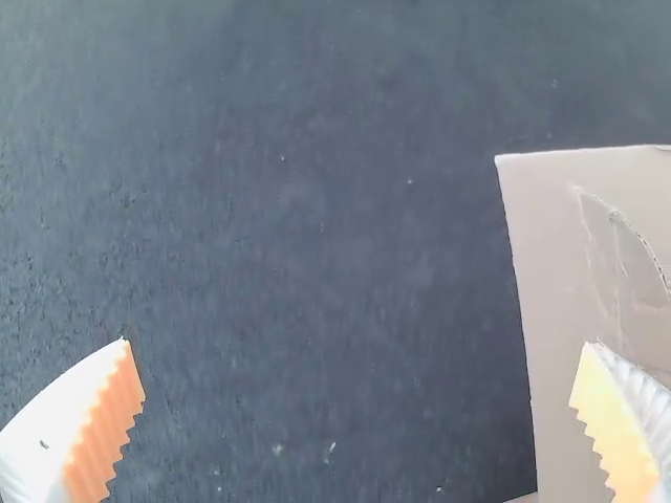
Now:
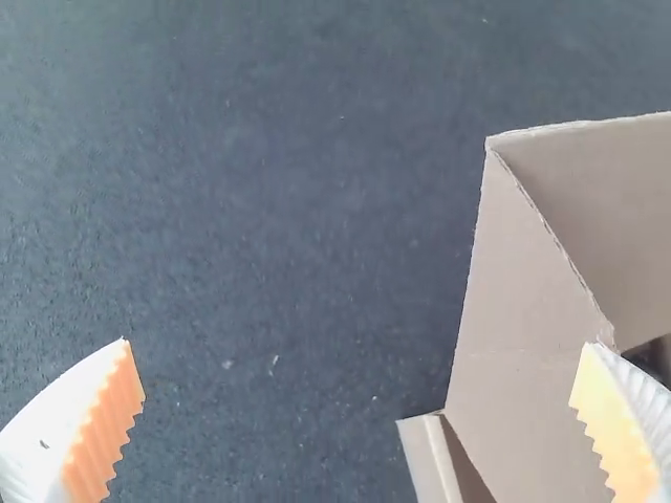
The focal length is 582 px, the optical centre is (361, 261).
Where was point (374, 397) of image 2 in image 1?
[439, 488]
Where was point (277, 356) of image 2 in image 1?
[334, 443]
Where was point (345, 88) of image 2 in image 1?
[411, 149]
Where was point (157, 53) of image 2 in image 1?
[203, 94]
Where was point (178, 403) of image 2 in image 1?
[220, 488]
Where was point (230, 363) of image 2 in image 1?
[280, 447]
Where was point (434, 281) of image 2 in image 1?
[505, 365]
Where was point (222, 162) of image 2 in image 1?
[276, 224]
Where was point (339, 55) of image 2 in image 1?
[404, 112]
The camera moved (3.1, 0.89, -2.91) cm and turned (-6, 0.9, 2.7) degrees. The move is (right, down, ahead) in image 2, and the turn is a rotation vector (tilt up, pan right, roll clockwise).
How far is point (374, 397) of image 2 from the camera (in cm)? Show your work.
Same point in image 1: (439, 488)
Lens distortion: too large to triangulate
Depth by eye ≈ 30.0 cm
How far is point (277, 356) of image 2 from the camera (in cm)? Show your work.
Same point in image 1: (334, 443)
Lens distortion: too large to triangulate
Depth by eye ≈ 30.2 cm
